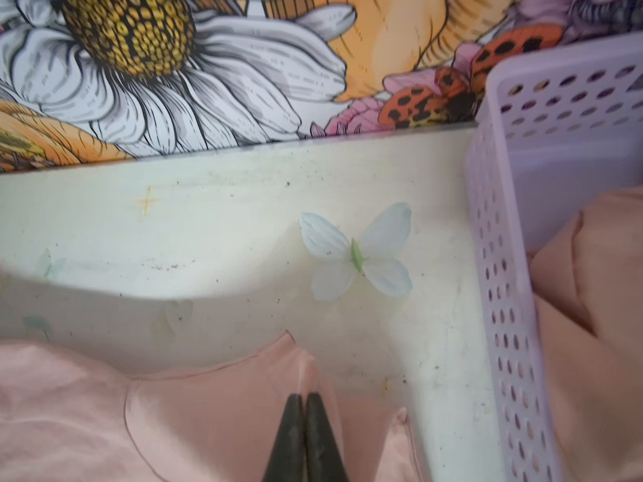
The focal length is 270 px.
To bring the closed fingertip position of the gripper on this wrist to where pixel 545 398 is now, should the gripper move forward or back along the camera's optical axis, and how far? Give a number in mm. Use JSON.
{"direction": "forward", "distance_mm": 42}

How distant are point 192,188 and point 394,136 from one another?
0.734 feet

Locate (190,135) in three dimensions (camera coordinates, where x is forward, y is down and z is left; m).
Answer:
(0.310, -0.114, 0.154)

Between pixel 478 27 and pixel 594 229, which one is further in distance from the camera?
pixel 478 27

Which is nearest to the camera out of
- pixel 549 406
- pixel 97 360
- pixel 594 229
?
pixel 549 406

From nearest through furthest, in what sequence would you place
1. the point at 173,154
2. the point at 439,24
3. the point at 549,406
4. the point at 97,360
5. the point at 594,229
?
the point at 549,406 → the point at 594,229 → the point at 439,24 → the point at 97,360 → the point at 173,154

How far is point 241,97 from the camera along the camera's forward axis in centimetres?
25.8

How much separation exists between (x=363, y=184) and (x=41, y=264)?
15.72 inches

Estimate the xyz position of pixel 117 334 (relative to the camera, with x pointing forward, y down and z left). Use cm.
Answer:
(26.8, 9.3, 21.7)

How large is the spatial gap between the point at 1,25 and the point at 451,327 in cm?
40.6

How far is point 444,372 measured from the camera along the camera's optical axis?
0.213 metres

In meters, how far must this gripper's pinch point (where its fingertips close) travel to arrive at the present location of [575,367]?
0.119

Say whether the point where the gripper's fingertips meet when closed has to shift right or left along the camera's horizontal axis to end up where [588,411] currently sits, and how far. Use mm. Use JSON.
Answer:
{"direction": "right", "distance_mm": 111}

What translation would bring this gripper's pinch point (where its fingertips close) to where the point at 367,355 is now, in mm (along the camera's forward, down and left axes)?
(134, 35, -45)

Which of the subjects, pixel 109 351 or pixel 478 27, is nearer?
pixel 478 27

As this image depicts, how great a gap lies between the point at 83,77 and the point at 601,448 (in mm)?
402

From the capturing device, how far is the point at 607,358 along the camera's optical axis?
116 mm

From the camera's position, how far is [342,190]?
0.270m

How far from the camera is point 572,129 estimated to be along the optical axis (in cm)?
22.4

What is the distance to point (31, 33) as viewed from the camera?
20.1 centimetres

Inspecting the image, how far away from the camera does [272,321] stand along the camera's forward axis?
24.6 centimetres

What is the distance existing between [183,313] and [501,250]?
27.5cm

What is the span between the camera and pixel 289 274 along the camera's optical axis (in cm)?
25.5

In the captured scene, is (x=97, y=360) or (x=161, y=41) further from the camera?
(x=97, y=360)

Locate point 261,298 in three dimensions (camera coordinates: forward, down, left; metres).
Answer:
(0.253, 0.053, 0.059)

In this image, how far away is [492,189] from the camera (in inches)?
7.57

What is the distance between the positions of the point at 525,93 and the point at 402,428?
0.775 feet
